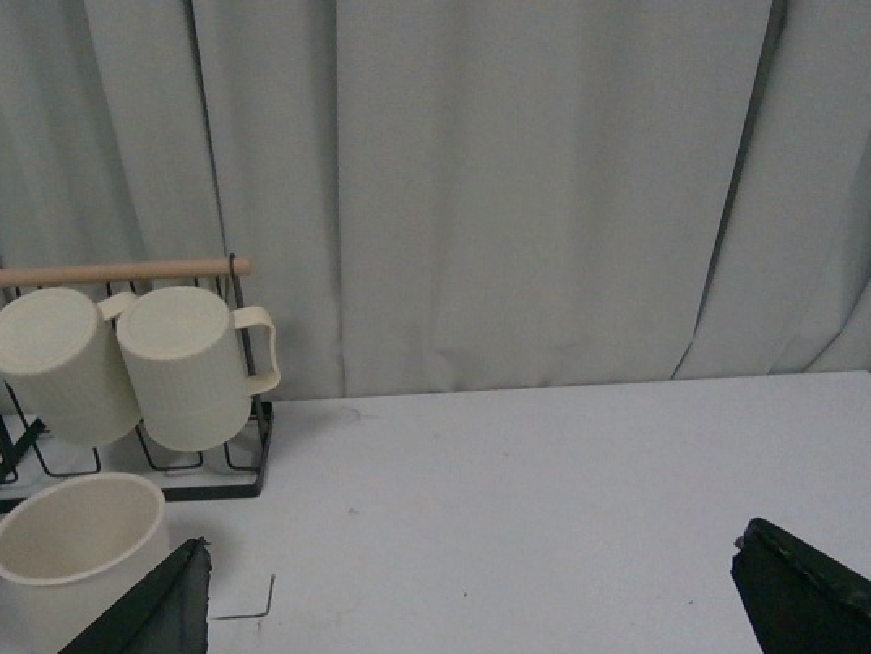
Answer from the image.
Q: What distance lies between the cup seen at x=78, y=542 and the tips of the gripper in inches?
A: ~15.2 inches.
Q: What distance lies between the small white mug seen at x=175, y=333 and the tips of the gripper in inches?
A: ~14.5 inches.
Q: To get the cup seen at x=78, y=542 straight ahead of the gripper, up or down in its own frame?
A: Down.
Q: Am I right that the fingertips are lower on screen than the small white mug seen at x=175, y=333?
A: Yes.
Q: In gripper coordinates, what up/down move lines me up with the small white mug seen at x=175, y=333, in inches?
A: 4.3 inches down.
